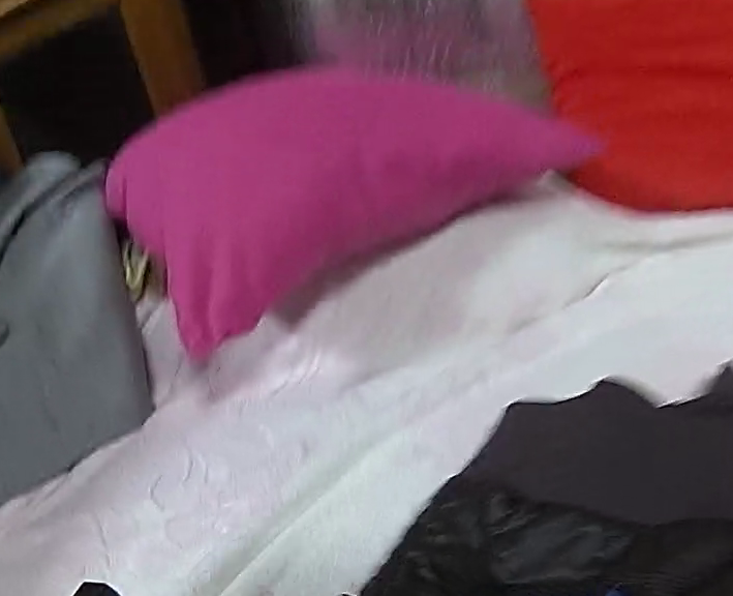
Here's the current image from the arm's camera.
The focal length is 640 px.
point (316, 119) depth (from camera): 536mm
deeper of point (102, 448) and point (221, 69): point (221, 69)
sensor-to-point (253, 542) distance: 369mm
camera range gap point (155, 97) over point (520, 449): 506mm
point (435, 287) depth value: 568mm
